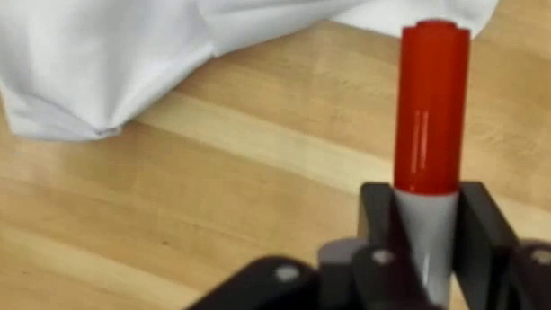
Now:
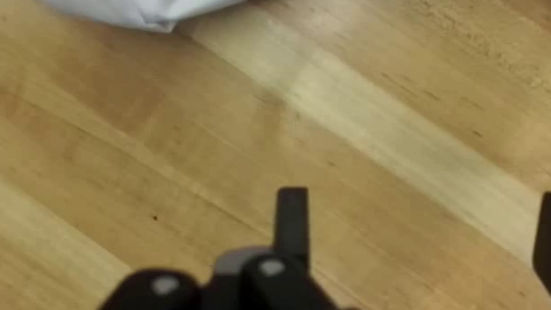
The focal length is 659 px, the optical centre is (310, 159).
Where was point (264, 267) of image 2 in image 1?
on the gripper
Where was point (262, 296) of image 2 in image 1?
on the gripper
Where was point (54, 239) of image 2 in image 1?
[107, 272]
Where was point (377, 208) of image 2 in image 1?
[302, 202]
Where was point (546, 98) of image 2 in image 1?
[386, 102]
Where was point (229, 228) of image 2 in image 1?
[214, 238]
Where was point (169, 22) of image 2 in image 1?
[116, 128]
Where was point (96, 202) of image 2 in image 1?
[124, 242]
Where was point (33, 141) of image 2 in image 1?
[69, 214]
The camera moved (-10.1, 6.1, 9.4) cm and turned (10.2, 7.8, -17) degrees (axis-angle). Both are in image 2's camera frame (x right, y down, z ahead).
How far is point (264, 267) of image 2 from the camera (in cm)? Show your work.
In image 1: it moves with the camera, so can't triangulate
Estimated depth: about 12.2 cm
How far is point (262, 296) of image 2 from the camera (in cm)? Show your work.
In image 1: it moves with the camera, so can't triangulate
Estimated depth: about 11.4 cm
